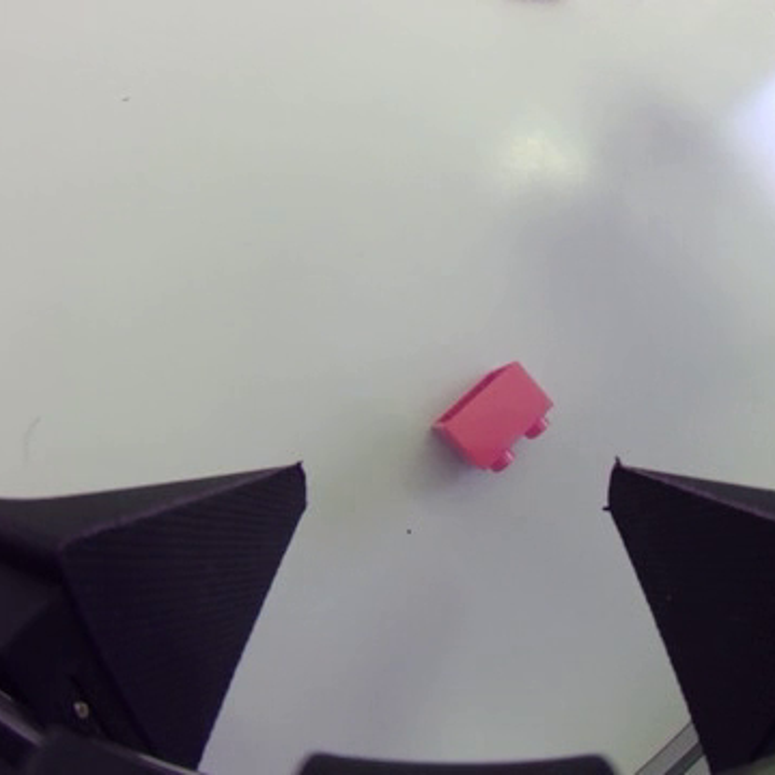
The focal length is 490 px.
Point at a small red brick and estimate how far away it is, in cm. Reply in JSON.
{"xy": [496, 416], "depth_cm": 14.9}
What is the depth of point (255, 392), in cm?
16.8
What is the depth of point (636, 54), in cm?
22.3
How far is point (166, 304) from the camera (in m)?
0.167
